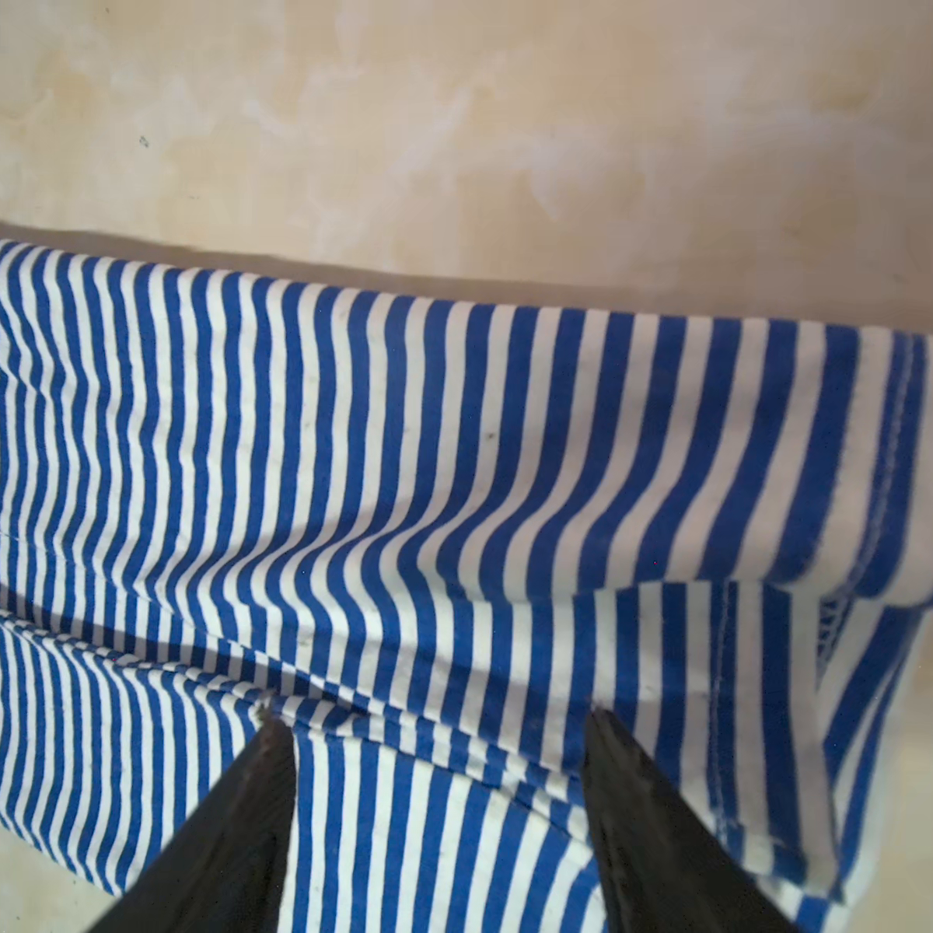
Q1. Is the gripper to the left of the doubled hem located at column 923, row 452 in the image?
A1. Yes.

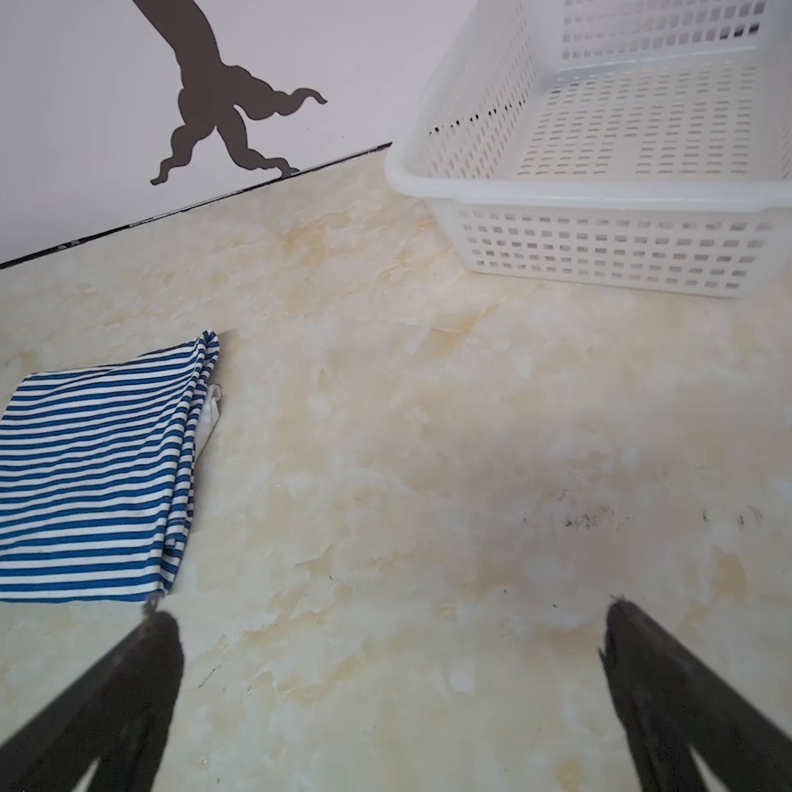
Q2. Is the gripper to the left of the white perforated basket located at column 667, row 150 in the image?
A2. Yes.

